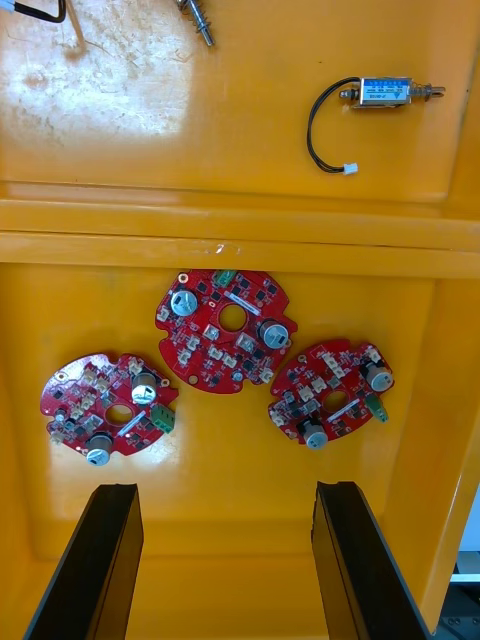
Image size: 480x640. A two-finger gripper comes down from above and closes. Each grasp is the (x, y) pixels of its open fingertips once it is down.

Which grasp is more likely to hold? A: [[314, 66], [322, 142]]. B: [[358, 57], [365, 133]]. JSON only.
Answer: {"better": "B", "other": "misses"}

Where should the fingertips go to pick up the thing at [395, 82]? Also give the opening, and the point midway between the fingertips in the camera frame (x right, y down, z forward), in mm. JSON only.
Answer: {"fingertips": [[369, 128], [375, 61]], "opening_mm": 35, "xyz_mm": [83, -126, 229]}

